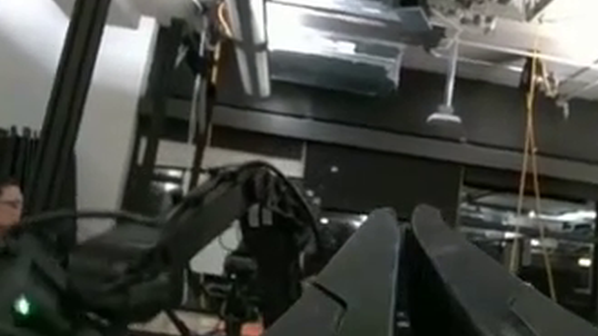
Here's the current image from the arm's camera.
the surface at [386, 316] camera depth - 0.07 m
point-to-point distance the surface at [173, 49]–the surface at [157, 120] - 0.58 m
measured distance the surface at [386, 316] to the surface at [398, 189] - 4.76 m
depth to the surface at [173, 49] - 4.69 m
the surface at [318, 324] depth estimate - 0.07 m
